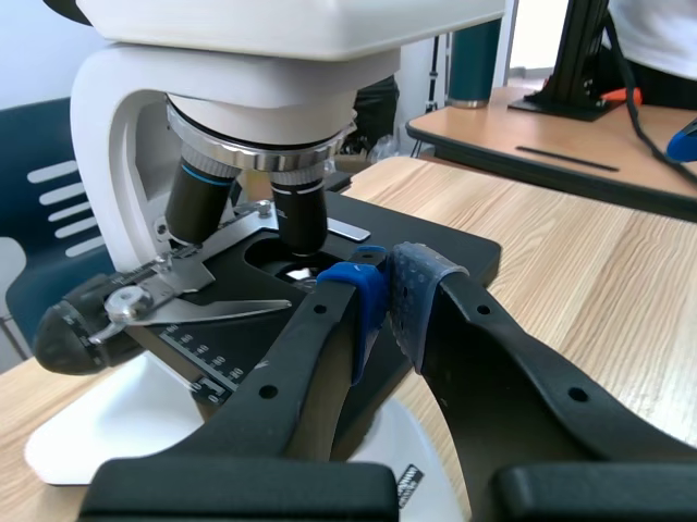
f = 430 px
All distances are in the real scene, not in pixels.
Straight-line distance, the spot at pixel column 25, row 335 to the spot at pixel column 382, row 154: 1.829 metres.
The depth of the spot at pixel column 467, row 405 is 0.094 metres.
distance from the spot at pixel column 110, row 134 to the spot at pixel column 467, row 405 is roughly 0.180 metres
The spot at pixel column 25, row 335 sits 0.951 metres from the camera.
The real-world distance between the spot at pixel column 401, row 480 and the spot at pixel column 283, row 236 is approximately 0.154 metres.
